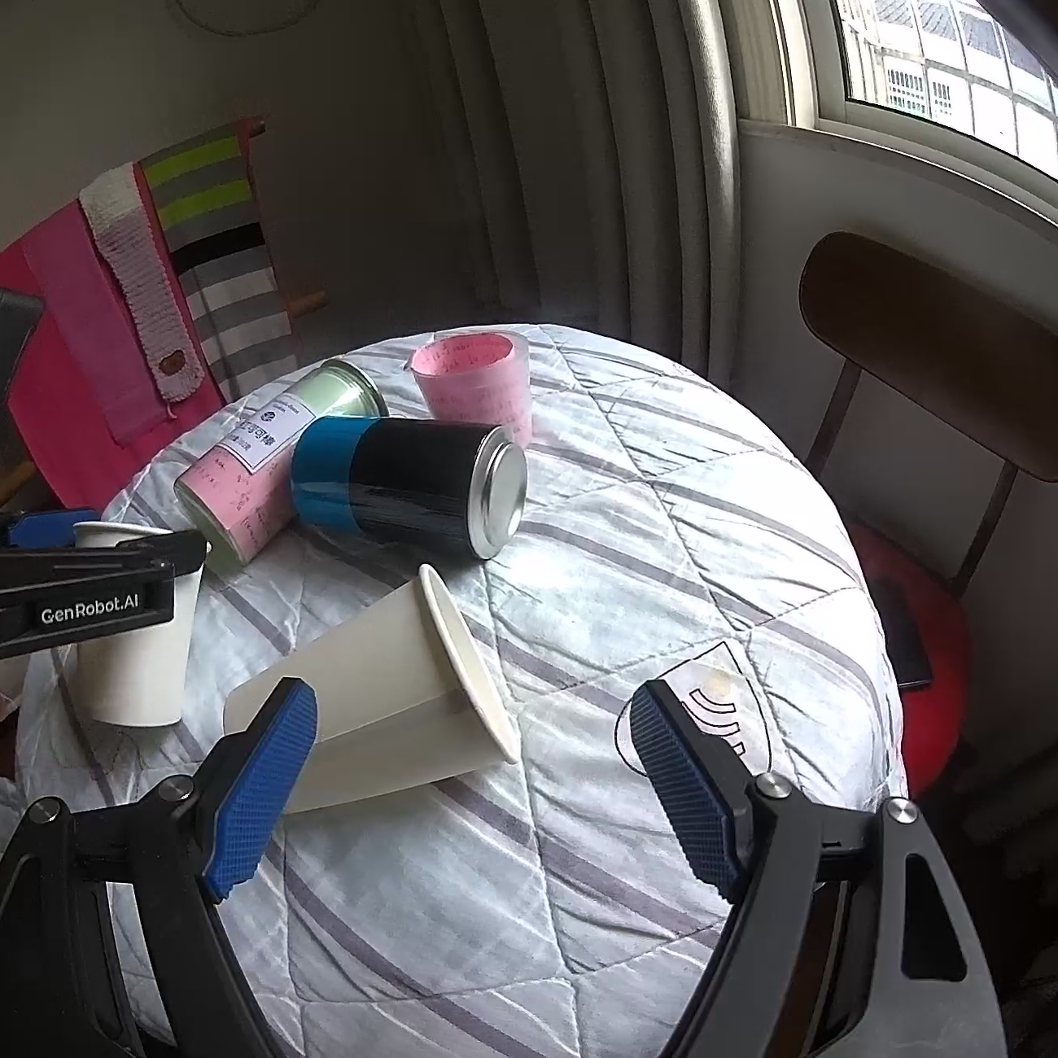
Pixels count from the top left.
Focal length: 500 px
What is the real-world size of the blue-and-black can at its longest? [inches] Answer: 4.9 in
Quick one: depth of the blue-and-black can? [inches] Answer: 8.6 in
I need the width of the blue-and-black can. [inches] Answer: 2.3 in
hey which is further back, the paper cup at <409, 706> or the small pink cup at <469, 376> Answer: The small pink cup
